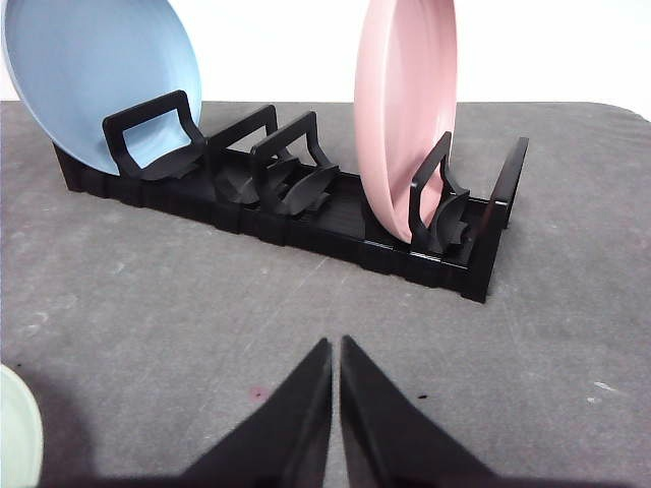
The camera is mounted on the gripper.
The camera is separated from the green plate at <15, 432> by 8.6in.
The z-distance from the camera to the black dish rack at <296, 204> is 15.4in.
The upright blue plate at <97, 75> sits 16.8in from the camera.
